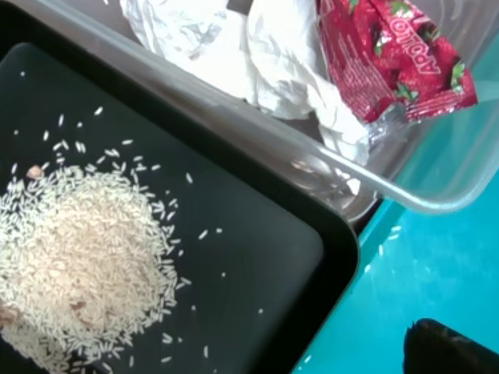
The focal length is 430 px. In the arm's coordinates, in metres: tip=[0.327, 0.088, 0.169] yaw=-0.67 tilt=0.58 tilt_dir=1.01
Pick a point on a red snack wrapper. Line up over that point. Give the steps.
Red snack wrapper: pixel (393, 61)
Going straight down, the gripper lands at: (218, 272)
Gap right in the image ~ 0.086 m
Gap up in the image ~ 0.108 m
Image right, in the arm's axes = (cos(yaw), sin(yaw)) = (cos(-0.67), sin(-0.67)) = (0.784, -0.621)
Image up, in the arm's axes = (-sin(yaw), cos(yaw)) = (0.621, 0.784)
Move = gap right * image right + gap up * image up = 0.086 * (0.784, -0.621) + 0.108 * (0.621, 0.784) = (0.134, 0.031) m
Goal = tip + move = (0.327, 0.088) + (0.134, 0.031) = (0.461, 0.119) m
Length of the move = sqrt(0.134**2 + 0.031**2) = 0.138 m
Lined up already (within 0.02 m)? 0.138 >= 0.02, so no
